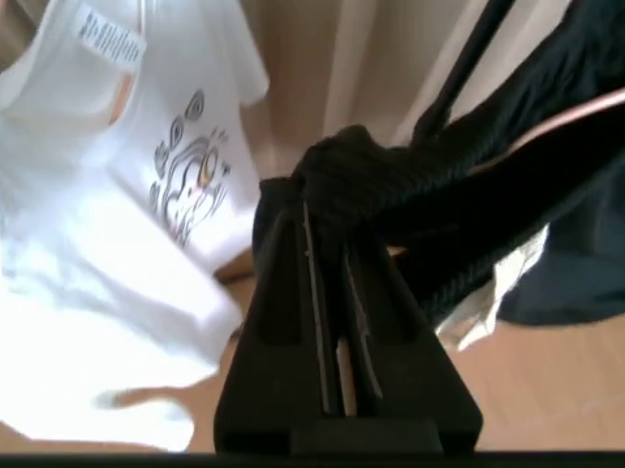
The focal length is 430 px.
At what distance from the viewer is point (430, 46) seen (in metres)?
0.778

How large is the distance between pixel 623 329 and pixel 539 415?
384mm

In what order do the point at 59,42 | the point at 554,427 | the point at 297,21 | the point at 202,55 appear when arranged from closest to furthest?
the point at 59,42 < the point at 202,55 < the point at 297,21 < the point at 554,427

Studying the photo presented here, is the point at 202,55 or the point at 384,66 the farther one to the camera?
the point at 384,66

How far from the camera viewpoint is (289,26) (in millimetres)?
637

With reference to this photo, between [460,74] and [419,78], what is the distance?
496 millimetres

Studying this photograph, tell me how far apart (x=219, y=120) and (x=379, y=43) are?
0.363m

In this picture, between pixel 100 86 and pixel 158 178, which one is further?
pixel 158 178

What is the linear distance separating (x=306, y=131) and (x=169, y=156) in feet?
1.700

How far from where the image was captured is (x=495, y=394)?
121.8 centimetres

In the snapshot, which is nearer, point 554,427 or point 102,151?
point 102,151

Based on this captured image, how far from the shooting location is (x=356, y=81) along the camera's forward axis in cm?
80.6

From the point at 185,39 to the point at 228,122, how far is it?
166mm

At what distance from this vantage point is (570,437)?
119.0 cm

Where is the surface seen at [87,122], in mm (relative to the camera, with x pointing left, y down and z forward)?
(163, -81, 298)

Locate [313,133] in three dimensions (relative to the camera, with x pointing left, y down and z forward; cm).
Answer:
(0.1, -22.3, 93.6)

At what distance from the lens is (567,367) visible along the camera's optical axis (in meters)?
1.259

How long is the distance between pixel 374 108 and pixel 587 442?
106.8 cm

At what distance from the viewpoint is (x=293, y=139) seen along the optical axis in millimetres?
949

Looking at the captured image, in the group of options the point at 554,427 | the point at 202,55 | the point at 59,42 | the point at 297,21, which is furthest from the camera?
the point at 554,427

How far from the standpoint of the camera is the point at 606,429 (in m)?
1.201

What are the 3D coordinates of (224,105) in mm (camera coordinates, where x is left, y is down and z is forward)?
(106, -154, 504)

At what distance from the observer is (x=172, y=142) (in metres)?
0.438
